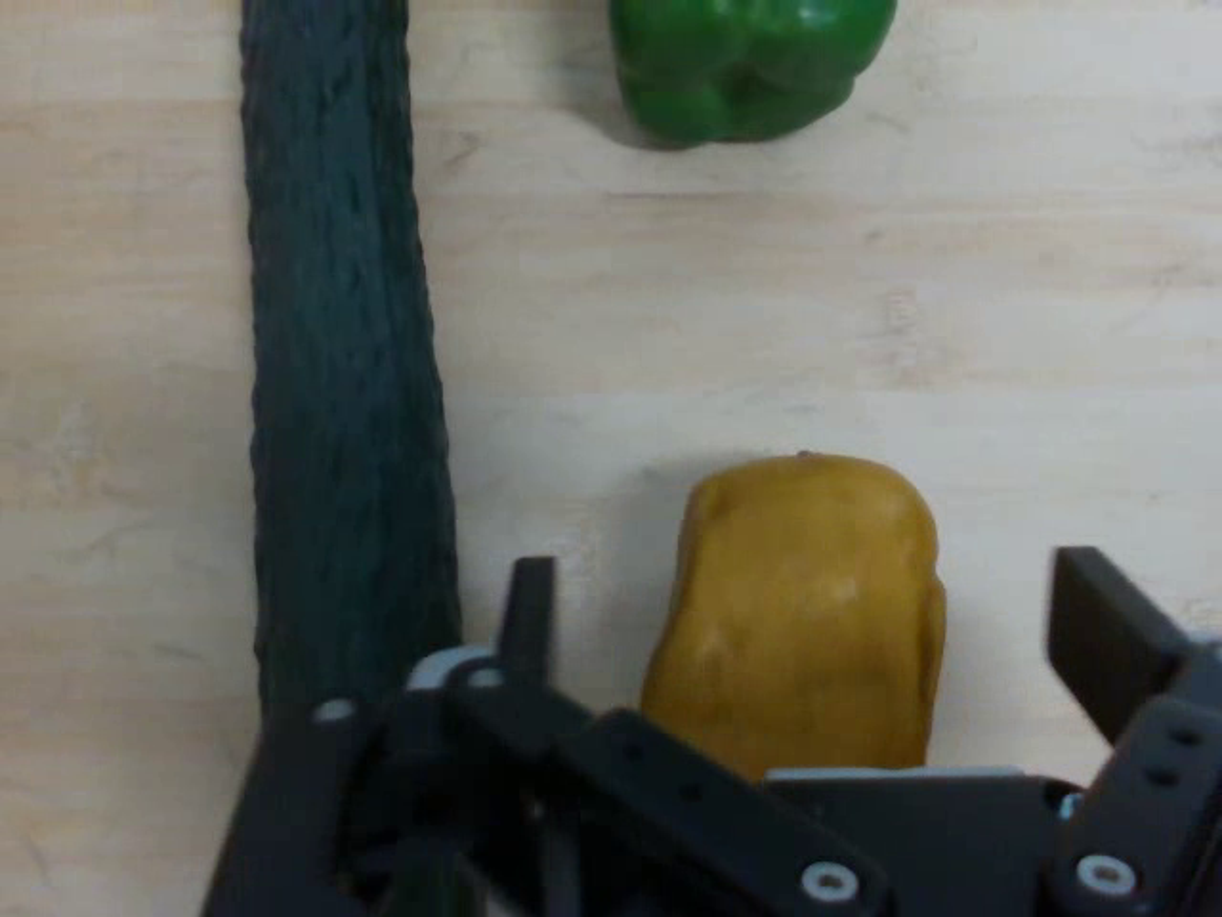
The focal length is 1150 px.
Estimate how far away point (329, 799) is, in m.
0.114
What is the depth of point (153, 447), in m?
0.251
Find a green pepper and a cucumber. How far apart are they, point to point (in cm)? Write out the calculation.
Green pepper: pixel (711, 67), depth ≈ 23.3 cm
Cucumber: pixel (354, 497), depth ≈ 21.8 cm
Difference across the image ≈ 11.0 cm
Depth difference = 23.3 − 21.8 = 1.5 cm
Total distance = √(difference across the image² + depth difference²) = √(11.0² + 1.5²) = 11.1 cm
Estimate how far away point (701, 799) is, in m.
0.105
